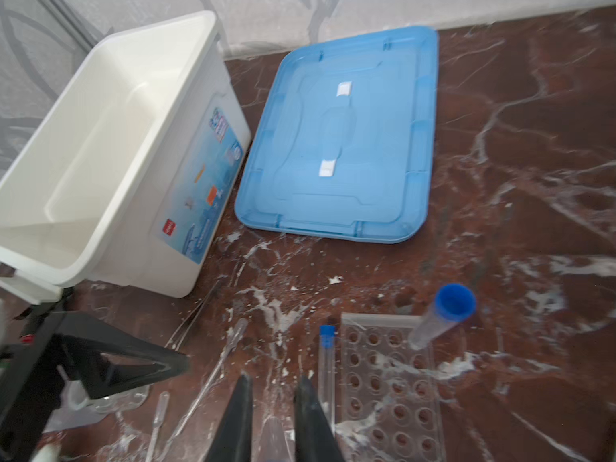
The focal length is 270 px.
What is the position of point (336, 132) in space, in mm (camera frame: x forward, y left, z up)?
(408, -38, 134)

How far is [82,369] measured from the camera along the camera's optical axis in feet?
0.520

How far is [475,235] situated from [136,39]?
0.495 meters

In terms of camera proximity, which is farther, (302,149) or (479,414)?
(302,149)

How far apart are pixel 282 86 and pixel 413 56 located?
204 millimetres

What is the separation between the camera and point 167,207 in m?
0.284

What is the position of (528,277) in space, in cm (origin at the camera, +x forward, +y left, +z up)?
(29.0, -20.5, -4.1)

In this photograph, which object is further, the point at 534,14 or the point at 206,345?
the point at 534,14

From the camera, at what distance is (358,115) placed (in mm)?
411

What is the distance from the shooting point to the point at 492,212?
321 mm

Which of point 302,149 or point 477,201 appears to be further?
point 302,149

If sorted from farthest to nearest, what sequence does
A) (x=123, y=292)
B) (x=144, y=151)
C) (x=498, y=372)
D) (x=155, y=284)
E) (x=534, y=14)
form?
(x=534, y=14) → (x=123, y=292) → (x=155, y=284) → (x=498, y=372) → (x=144, y=151)

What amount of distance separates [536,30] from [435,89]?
0.148m

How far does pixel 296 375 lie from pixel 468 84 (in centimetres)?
41.0

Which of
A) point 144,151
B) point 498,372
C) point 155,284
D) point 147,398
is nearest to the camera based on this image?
point 144,151

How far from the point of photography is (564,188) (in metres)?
0.316

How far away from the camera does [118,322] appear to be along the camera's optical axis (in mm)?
370

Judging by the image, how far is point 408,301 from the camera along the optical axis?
0.302 meters

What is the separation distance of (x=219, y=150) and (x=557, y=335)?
1.298 feet

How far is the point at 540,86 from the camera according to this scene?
1.214 feet

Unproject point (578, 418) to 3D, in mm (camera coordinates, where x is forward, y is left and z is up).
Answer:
(243, -207, -137)

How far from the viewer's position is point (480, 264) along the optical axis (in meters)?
0.302

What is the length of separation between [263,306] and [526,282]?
267 mm
